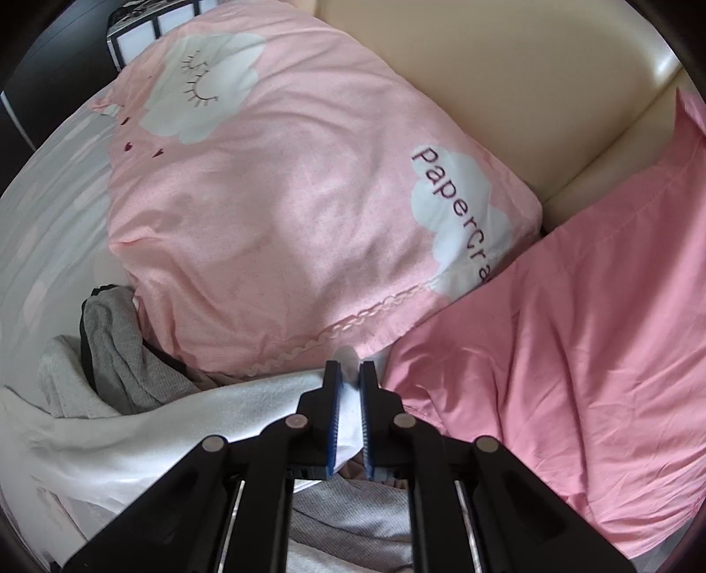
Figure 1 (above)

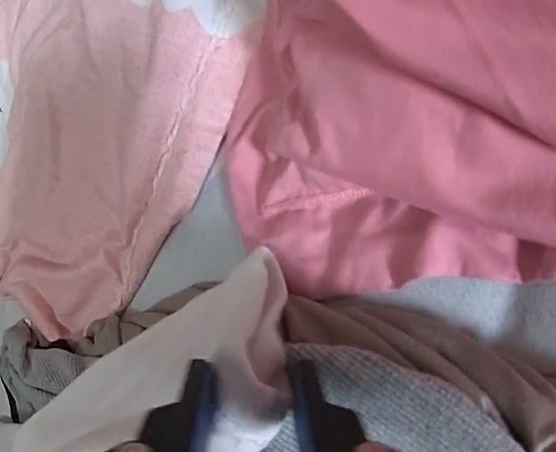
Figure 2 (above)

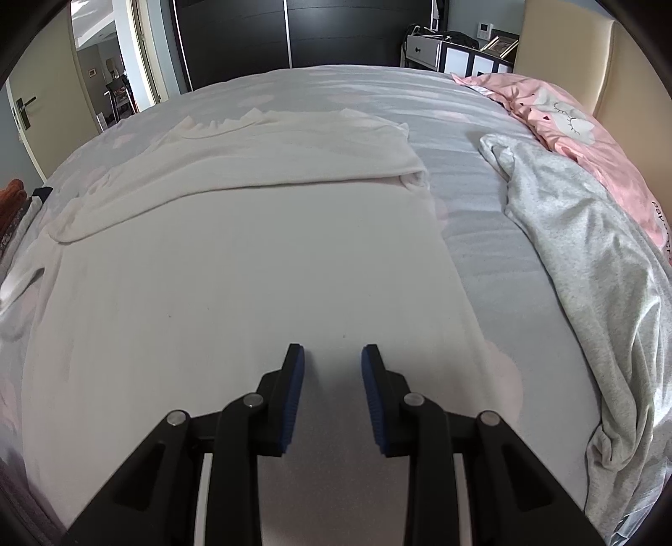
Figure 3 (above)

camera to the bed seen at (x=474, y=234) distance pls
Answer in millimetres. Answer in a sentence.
In this image, the depth of the bed seen at (x=474, y=234) is roughly 179 mm.
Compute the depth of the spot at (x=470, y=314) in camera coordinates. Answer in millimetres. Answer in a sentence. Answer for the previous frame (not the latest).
The camera depth at the spot at (x=470, y=314) is 138 mm.
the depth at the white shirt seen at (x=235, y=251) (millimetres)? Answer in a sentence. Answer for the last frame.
The camera depth at the white shirt seen at (x=235, y=251) is 171 mm.
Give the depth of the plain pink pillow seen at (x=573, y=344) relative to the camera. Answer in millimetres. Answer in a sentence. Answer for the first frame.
The range from the camera to the plain pink pillow seen at (x=573, y=344) is 155 mm.
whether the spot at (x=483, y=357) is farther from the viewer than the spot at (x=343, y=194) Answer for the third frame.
No
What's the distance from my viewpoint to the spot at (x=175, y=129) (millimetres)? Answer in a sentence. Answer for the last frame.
Along the camera's viewing axis, the spot at (x=175, y=129) is 294 mm out.
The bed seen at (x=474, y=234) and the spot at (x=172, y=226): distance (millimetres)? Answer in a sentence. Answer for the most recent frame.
The estimated distance from the spot at (x=172, y=226) to the bed seen at (x=474, y=234) is 251 mm.
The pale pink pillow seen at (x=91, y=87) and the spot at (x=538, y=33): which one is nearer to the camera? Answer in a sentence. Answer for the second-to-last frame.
From the camera's viewpoint, the closer of the pale pink pillow seen at (x=91, y=87) and the spot at (x=538, y=33) is the spot at (x=538, y=33).
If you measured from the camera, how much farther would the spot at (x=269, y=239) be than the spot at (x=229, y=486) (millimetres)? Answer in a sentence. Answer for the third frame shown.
Subtracting the depth of the spot at (x=229, y=486) from that of the spot at (x=269, y=239) gives 132 mm.
